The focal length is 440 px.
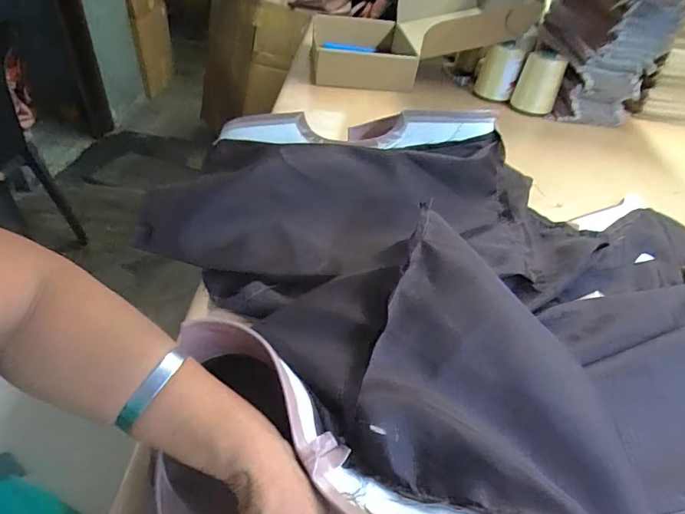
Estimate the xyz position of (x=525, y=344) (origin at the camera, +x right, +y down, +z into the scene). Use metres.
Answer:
(0.144, 0.069, 0.344)

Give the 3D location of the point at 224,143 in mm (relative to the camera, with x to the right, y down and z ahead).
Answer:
(-169, -163, 627)

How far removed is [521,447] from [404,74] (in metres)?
0.795

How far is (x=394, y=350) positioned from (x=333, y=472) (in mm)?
103

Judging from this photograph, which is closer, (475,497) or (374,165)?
(475,497)

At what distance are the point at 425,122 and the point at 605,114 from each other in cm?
51.2

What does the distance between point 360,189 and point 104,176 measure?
6.483 ft

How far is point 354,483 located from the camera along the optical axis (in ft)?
0.926

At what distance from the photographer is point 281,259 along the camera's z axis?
0.466m

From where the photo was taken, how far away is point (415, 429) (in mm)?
300

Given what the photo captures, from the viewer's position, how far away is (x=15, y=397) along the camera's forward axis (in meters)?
0.573

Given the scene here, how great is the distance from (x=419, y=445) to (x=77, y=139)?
2708mm

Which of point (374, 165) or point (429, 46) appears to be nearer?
point (374, 165)

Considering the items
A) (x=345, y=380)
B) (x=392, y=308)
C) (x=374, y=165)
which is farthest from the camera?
(x=374, y=165)

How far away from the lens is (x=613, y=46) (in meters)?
0.780

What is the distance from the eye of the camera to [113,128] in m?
2.484

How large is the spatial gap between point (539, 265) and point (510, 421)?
0.250m

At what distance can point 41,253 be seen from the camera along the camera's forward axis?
0.888 ft

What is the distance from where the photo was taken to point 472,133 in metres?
0.601

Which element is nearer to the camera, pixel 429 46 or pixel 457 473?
pixel 457 473

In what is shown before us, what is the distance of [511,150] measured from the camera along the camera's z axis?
762 millimetres

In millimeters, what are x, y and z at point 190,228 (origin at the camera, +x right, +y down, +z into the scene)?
(-162, -31, 468)

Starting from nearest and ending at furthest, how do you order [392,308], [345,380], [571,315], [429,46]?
[345,380]
[392,308]
[571,315]
[429,46]
